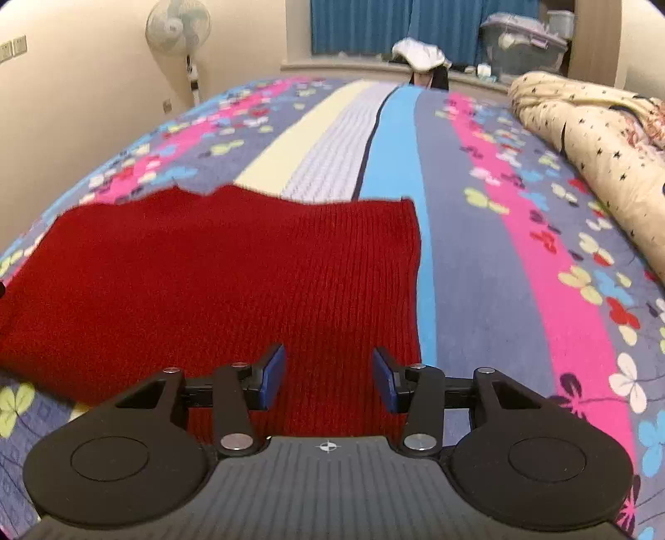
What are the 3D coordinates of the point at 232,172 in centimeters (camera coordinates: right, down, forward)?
(-16.3, -18.1, 49.2)

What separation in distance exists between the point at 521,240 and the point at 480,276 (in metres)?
0.124

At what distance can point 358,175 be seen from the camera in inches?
18.77

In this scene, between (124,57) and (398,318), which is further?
(124,57)

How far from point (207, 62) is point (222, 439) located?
2.288m

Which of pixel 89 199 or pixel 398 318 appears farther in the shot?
pixel 89 199

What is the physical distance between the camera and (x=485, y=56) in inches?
63.98

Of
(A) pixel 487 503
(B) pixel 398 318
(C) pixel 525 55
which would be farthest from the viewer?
(C) pixel 525 55

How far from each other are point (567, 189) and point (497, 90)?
56.02 inches

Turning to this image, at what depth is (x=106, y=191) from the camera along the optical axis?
473mm

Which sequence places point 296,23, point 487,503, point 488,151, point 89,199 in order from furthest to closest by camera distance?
point 296,23 → point 488,151 → point 89,199 → point 487,503

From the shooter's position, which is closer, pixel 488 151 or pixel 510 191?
pixel 510 191

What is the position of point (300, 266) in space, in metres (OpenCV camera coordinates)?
(-0.022, -0.010, 0.251)

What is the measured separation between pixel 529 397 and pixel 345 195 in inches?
15.18

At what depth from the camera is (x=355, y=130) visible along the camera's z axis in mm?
654

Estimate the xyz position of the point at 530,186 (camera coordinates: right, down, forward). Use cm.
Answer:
(40.4, -18.5, 50.8)

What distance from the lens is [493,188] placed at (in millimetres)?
473

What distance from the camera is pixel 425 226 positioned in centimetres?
37.0

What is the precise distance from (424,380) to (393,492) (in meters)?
0.047

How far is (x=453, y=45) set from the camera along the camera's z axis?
1.754m

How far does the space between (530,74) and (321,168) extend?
103.7 cm

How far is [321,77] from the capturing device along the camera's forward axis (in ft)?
4.147

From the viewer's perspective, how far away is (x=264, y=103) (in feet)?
2.904
